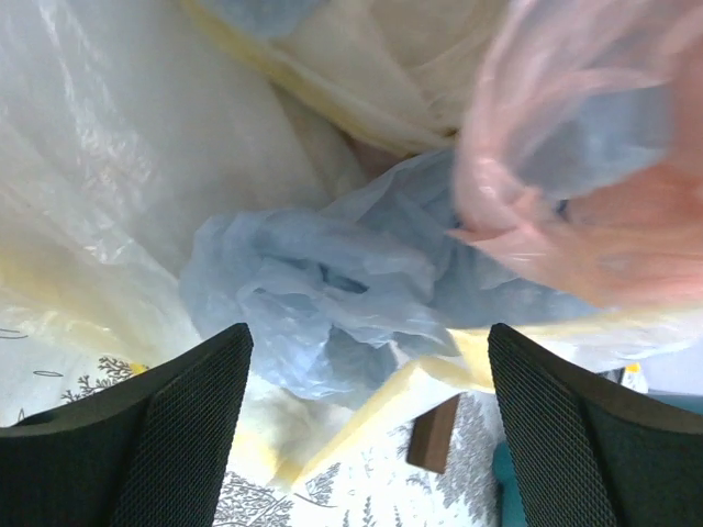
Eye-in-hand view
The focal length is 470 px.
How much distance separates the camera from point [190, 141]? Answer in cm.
21.3
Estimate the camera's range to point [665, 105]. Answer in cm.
8.8
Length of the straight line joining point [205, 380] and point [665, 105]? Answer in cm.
11.3
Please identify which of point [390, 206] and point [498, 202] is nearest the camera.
point [498, 202]
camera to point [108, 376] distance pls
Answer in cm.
18.8
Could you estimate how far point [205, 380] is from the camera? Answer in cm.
11.1
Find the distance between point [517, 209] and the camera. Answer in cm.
10.8
